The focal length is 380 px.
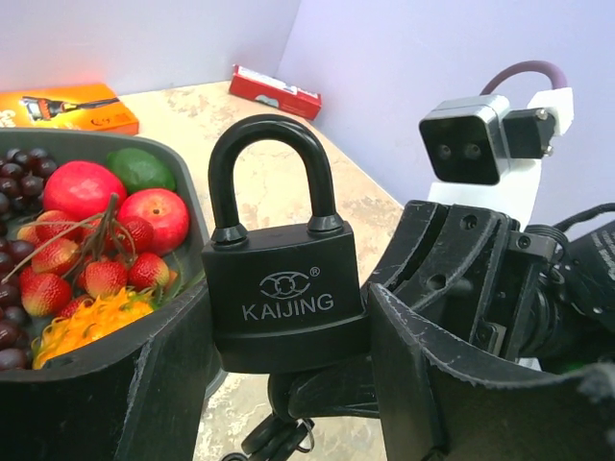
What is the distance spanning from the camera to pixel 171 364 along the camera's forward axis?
0.329ft

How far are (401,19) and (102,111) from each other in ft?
1.68

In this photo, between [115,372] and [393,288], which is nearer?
[115,372]

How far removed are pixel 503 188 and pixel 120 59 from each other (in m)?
0.61

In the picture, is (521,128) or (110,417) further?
(521,128)

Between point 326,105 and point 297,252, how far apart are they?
0.74 metres

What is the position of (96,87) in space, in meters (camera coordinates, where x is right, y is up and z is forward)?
(-0.335, 0.225, 0.572)

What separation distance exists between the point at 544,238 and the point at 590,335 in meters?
0.11

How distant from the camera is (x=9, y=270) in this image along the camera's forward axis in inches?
13.63

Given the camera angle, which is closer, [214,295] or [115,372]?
[115,372]

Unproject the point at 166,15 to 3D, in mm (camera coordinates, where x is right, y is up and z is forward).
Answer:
(-231, 342, 582)

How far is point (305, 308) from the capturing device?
0.411 ft

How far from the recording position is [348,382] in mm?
150

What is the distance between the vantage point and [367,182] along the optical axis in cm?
72.8

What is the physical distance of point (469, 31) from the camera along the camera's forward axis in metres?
0.58

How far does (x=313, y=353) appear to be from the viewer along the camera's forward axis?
12.8cm

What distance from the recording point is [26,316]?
0.34 m

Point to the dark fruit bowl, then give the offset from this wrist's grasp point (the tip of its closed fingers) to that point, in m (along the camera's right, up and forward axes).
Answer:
[187,192], offset (-0.146, 0.075, 0.311)
